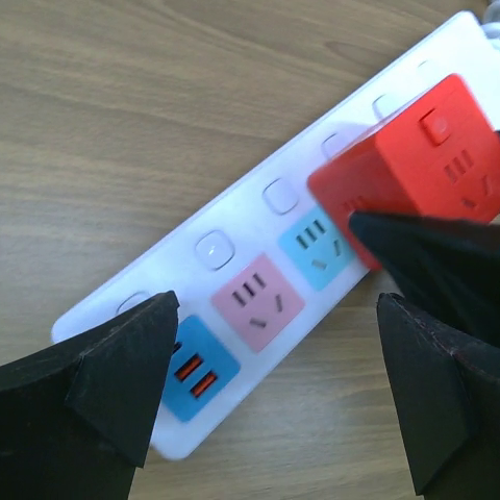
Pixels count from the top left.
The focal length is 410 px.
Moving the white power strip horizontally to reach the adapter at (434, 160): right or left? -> right
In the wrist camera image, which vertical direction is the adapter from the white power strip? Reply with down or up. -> up
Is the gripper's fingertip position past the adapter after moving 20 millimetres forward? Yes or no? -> no
